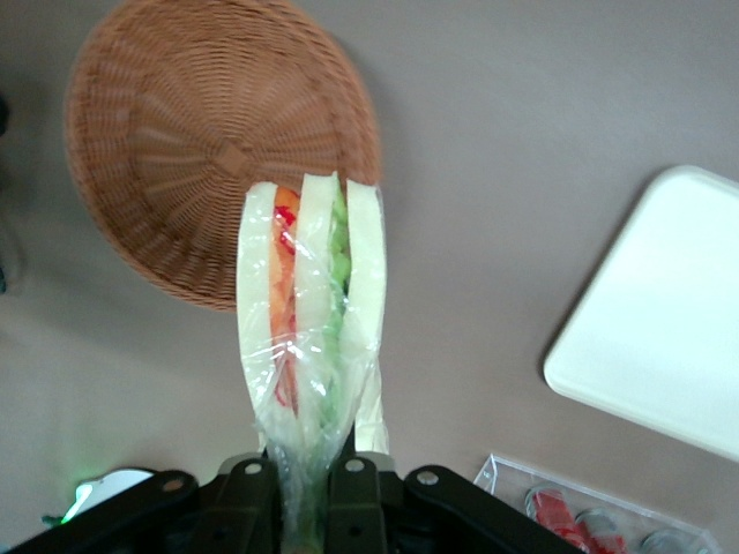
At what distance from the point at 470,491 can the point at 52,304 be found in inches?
23.72

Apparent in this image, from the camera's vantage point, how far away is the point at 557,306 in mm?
486

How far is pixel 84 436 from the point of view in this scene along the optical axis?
61.7cm

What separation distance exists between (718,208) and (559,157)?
0.163 m

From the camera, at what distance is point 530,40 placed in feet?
1.302

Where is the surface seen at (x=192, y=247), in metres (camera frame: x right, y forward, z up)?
(-0.195, 0.482, 0.038)

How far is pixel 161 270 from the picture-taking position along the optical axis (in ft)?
1.514

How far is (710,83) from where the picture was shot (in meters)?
0.397

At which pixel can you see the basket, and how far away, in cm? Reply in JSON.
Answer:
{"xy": [195, 127], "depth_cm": 43.5}

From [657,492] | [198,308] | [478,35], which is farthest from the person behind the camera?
[657,492]

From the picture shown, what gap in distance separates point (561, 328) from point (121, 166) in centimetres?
49.4

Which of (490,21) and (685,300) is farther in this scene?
(685,300)

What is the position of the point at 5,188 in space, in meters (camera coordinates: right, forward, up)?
(-0.407, 0.493, 0.104)

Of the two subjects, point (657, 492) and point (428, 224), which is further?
point (657, 492)

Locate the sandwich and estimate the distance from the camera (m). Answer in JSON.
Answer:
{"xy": [312, 334], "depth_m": 0.139}

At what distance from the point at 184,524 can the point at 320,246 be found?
0.088 m

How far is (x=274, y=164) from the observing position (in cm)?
43.9

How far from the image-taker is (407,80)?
0.417m

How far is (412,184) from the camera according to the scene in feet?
1.480
